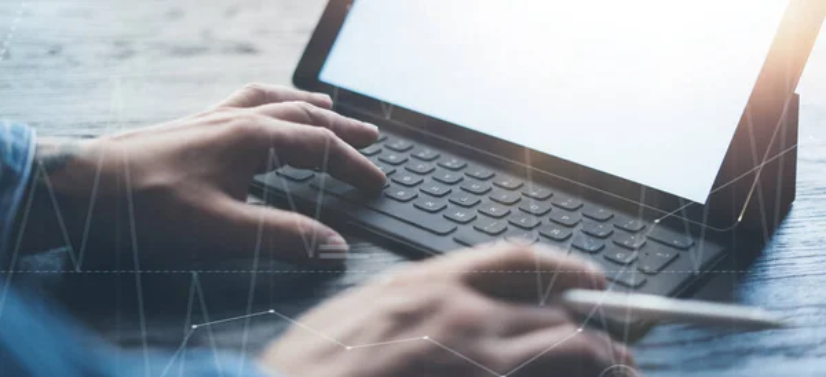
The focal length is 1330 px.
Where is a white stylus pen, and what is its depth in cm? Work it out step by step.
Location: (666, 308)
Opposite edges: (562, 297), (788, 325)
Span in the image = sqrt((788 - 562)**2 + (325 - 297)**2) = 228 px
Real span ~ 10.2 cm
Distance from the camera = focal length * real span / span in the image = 1330 * 10.2 / 228 = 59.5 cm
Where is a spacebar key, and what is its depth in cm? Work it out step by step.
Location: (412, 216)
Opposite edges: (365, 201), (453, 230)
Span in the image = sqrt((453 - 365)**2 + (230 - 201)**2) = 93 px
Real span ~ 4.6 cm
Distance from the camera = focal length * real span / span in the image = 1330 * 4.6 / 93 = 65.8 cm
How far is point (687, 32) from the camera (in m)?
0.655
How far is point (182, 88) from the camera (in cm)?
83.5
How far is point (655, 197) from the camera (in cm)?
64.4
